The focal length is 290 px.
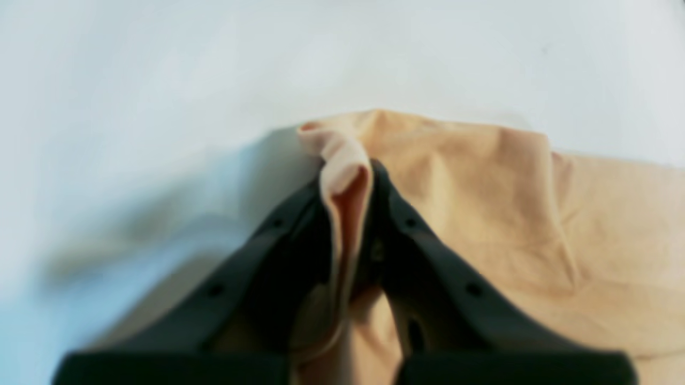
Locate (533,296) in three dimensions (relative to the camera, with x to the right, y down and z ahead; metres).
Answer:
(0.091, 0.050, 0.142)

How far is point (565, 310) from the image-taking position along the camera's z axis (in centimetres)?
14.5

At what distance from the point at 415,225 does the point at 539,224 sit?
0.320ft

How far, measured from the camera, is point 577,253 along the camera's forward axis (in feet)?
0.491

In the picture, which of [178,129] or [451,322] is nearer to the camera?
[451,322]

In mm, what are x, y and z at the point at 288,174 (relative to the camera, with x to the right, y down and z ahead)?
(-27, -10, 130)

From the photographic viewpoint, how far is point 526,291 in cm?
14.1

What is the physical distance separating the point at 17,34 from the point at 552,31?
0.894 ft

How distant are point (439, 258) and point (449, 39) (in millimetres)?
142

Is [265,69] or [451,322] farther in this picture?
[265,69]

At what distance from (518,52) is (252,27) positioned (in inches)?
5.97

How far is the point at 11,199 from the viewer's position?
103 mm

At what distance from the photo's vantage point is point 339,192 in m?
0.099

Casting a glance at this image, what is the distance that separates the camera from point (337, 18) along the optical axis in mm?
148

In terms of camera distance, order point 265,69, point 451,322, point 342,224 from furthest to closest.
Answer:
point 265,69 > point 342,224 > point 451,322

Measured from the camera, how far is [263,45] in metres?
0.136

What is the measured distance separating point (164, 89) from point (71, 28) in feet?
0.142

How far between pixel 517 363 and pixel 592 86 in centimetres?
21.7

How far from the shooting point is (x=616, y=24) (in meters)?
0.199

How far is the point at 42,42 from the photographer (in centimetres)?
11.3

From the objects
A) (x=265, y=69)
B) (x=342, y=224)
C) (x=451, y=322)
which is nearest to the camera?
(x=451, y=322)

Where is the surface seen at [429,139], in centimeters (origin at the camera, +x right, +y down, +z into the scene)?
(3.9, -2.7, 13.9)

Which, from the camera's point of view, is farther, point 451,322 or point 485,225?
point 485,225
